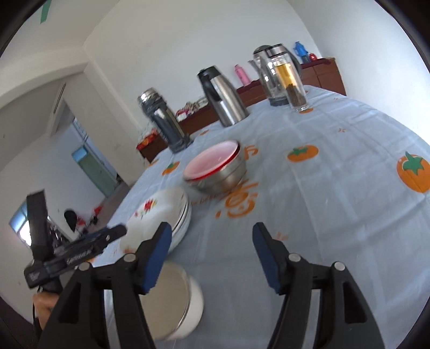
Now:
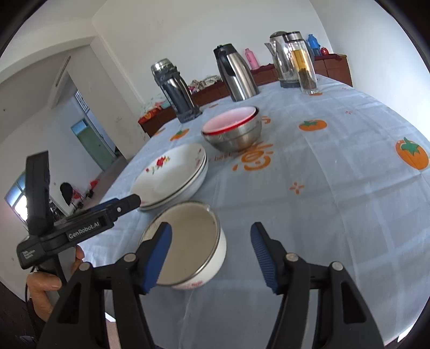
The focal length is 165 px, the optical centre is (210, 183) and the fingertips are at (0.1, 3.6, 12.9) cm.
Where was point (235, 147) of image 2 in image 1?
[219, 190]
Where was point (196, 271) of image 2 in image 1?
[177, 324]
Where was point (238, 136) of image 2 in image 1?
[221, 180]
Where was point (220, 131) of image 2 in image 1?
[200, 177]
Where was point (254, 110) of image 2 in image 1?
[235, 146]
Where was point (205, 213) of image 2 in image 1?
[180, 277]
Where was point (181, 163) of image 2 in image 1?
[167, 207]
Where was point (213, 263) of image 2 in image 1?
[189, 320]
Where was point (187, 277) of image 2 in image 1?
[170, 331]
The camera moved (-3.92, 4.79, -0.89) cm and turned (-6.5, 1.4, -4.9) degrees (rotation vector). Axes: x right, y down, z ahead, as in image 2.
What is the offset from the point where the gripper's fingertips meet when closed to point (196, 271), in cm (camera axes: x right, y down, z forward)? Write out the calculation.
Same point in image 1: (177, 324)
Lens distortion: too large to triangulate
Estimated depth ~ 12.5 cm
Right of the camera ~ -1.2 cm
Down from the camera ~ 7.4 cm
From the fingertips = (right, down, depth) - fingertips = (-1.2, 7.4, 12.5) - (0.1, 3.6, 12.9) = (-1.3, 3.8, -0.4) cm
Between the fingers? no
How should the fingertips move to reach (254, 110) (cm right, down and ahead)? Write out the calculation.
Same point in image 1: (235, 146)
Lens distortion: too large to triangulate
Estimated depth ~ 28.6 cm
Right of the camera ~ 8.4 cm
Down from the camera ~ -14.0 cm
From the fingertips = (right, down, depth) - fingertips = (8.4, -14.0, 28.6) - (0.1, 3.6, 12.9) = (8.3, -17.6, 15.7) cm
Between the fingers? no
